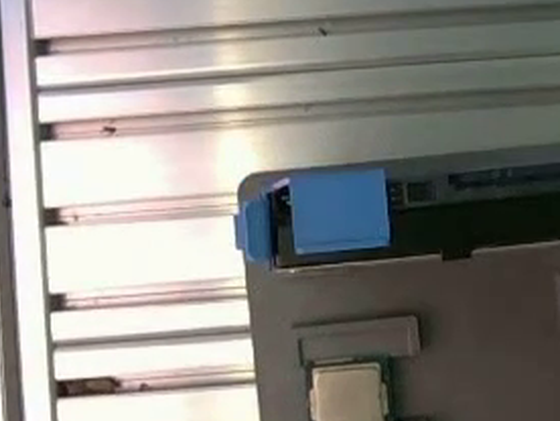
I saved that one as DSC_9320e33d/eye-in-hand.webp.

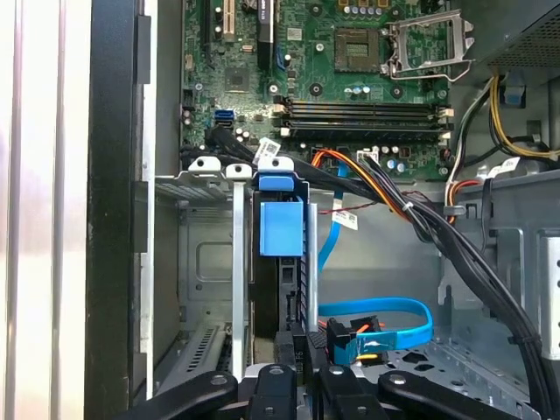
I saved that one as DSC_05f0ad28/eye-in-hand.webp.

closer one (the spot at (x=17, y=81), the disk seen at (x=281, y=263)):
The disk seen at (x=281, y=263).
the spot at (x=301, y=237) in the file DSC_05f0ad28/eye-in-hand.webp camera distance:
169 millimetres.
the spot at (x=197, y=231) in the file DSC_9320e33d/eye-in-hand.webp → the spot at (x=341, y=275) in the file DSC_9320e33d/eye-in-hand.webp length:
71 millimetres.
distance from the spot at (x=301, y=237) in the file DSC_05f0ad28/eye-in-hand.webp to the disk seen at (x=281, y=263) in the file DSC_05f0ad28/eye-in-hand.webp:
17 millimetres.
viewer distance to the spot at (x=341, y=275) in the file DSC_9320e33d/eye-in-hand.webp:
366 millimetres.
